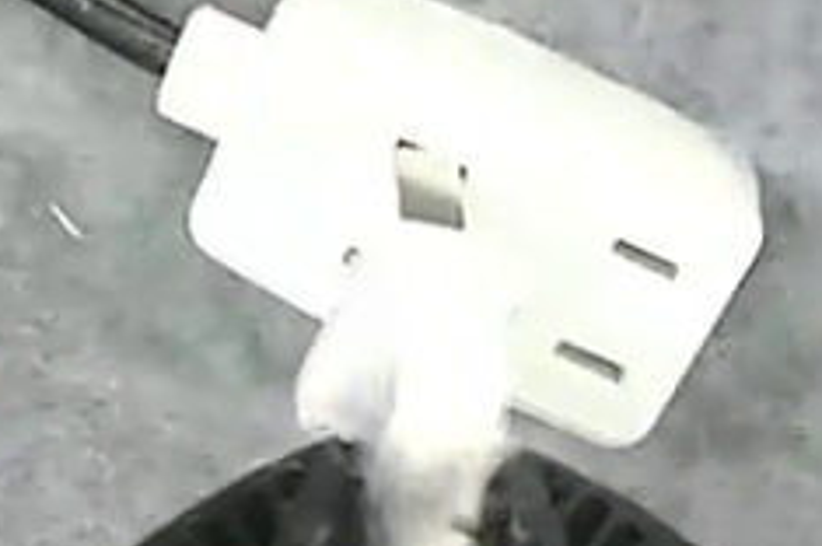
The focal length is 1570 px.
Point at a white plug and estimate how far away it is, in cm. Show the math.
Position in the image: (620, 215)
Opposite edges: (172, 65), (720, 314)
Apparent size = √((720 − 172)² + (314 − 65)²) = 602 px
Actual size ≈ 5.7 cm
Depth = focal length × actual size / apparent size = 1570 × 5.7 / 602 = 14.9 cm
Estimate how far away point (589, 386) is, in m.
0.145
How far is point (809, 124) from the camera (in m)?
0.152
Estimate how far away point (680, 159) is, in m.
0.142
